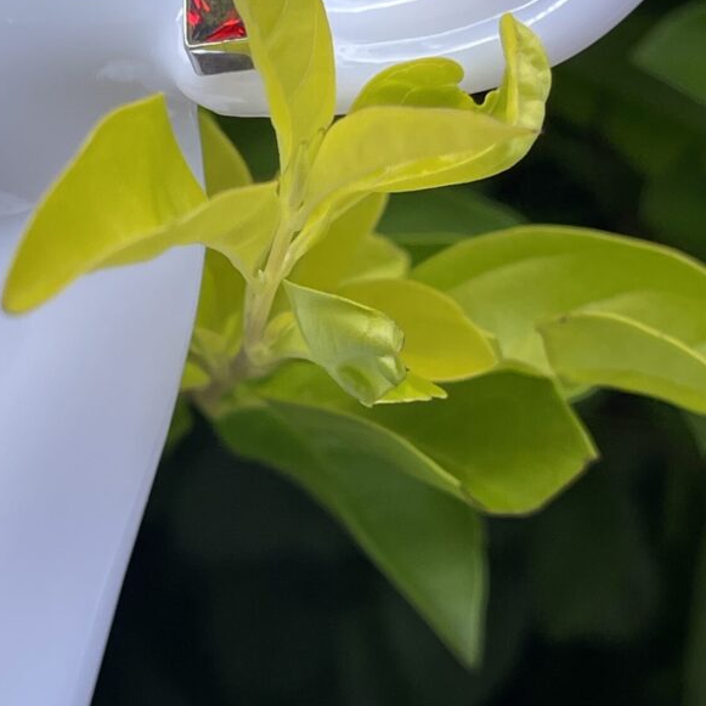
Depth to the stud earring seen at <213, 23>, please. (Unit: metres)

About 0.14m.

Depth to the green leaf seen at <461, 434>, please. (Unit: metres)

About 0.19m.

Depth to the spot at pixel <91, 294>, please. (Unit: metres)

About 0.16m.

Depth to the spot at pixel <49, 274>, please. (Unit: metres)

About 0.12m.

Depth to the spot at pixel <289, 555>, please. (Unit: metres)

About 0.28m.

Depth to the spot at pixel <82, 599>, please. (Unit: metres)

About 0.15m.

